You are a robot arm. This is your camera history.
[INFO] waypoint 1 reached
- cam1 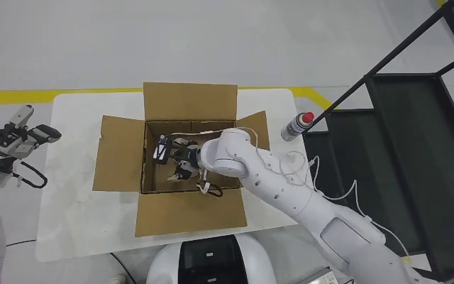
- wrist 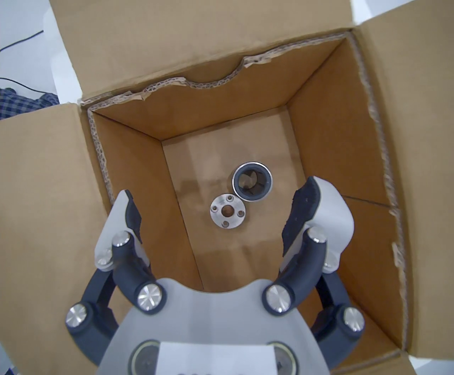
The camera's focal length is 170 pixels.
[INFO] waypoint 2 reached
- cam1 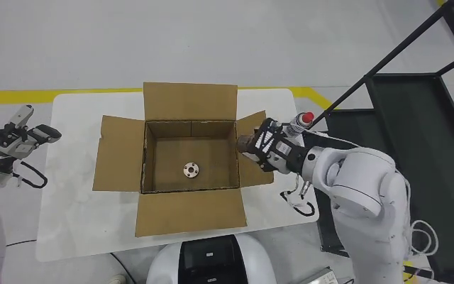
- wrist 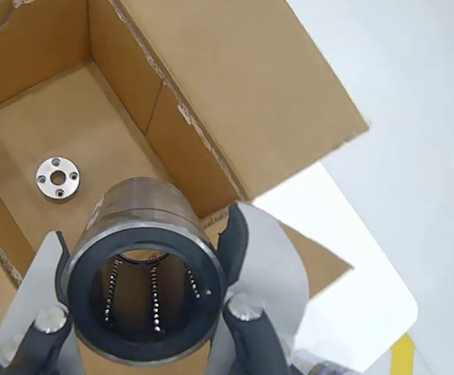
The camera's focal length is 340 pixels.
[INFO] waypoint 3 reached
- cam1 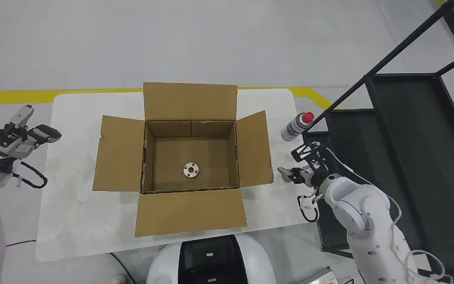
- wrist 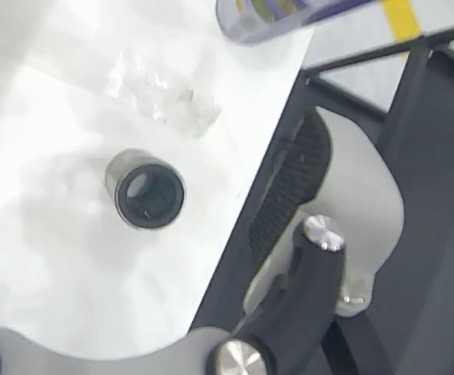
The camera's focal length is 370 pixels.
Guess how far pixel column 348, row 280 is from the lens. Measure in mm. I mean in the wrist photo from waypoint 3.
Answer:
98
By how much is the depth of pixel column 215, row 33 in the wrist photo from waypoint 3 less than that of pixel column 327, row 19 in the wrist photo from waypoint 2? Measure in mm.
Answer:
1259
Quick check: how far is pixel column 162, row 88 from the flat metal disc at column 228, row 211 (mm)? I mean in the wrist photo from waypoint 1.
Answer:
191
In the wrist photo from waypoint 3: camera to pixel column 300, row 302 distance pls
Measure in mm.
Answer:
81
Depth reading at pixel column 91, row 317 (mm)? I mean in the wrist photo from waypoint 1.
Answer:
62
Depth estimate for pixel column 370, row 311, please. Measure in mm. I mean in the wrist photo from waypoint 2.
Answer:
546
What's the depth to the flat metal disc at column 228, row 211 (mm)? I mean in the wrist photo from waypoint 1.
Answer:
270
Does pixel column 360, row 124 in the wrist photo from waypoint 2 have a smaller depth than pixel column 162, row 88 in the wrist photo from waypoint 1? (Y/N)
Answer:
N
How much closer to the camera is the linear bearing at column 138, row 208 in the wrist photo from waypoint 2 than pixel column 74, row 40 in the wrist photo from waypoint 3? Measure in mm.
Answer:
168
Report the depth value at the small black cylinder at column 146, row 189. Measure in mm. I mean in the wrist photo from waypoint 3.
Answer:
273
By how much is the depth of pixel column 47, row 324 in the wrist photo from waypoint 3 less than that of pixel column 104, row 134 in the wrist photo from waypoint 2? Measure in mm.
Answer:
155
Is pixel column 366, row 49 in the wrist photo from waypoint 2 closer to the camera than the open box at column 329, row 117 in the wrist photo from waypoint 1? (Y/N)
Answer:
N
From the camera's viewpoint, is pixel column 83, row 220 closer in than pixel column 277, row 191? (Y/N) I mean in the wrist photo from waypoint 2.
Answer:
Y
